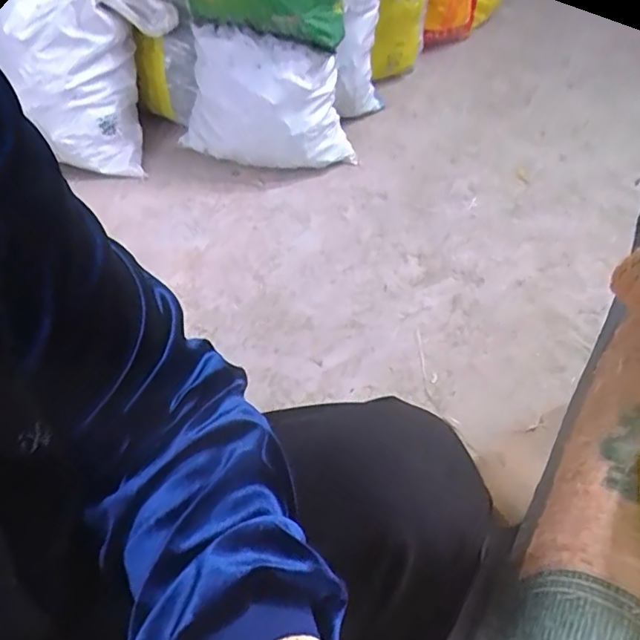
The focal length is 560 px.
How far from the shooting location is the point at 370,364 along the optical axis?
1067mm

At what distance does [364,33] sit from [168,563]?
4.108 ft

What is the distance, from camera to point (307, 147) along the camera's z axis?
48.70 inches

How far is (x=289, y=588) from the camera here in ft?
0.786

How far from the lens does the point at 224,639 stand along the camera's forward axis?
23.1 centimetres

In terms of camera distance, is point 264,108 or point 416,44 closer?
point 264,108

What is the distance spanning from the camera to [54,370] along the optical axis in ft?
0.773

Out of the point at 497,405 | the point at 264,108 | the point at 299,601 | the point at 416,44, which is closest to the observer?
the point at 299,601

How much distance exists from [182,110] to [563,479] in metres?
1.228

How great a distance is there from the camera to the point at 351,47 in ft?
4.186

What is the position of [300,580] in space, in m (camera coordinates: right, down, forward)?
(-0.009, 0.113, 0.241)

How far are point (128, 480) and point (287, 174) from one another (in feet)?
3.564

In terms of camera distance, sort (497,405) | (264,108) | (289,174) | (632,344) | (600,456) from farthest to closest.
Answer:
(289,174) → (264,108) → (497,405) → (632,344) → (600,456)

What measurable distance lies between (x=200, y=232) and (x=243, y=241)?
4.38 inches

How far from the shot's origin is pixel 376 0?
120.0 cm

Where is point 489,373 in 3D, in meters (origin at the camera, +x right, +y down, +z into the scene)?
(0.333, 0.106, 1.094)

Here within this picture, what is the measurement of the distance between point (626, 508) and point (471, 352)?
78.0 centimetres

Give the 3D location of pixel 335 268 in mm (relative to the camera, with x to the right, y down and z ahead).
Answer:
(31, -105, 1137)

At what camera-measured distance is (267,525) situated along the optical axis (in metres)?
0.262

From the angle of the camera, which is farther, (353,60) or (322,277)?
(353,60)

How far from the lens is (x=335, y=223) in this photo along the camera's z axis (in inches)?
50.24

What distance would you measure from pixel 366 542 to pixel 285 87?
1013 mm

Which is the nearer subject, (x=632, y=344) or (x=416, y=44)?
(x=632, y=344)
